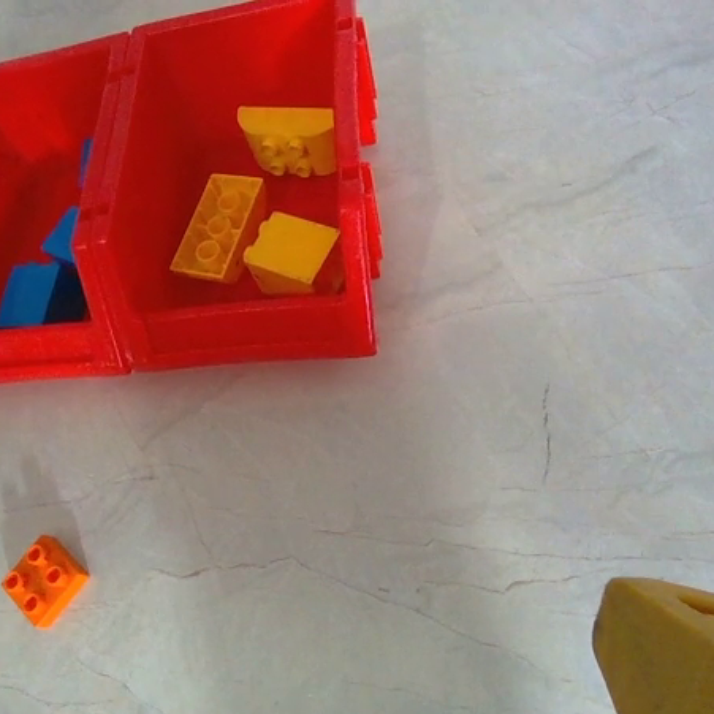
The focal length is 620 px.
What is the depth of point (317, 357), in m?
0.282
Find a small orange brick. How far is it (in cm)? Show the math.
Pixel: (43, 580)
Opposite edges: (20, 607), (72, 555)
Size in the image = √((72 - 20)² + (607 - 555)²) = 74 px
True size ≈ 3.3 cm
Distance = focal length · true size / size in the image = 620 · 3.3 / 74 = 27.6 cm
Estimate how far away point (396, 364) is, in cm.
29.9
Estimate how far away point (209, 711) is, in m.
0.261
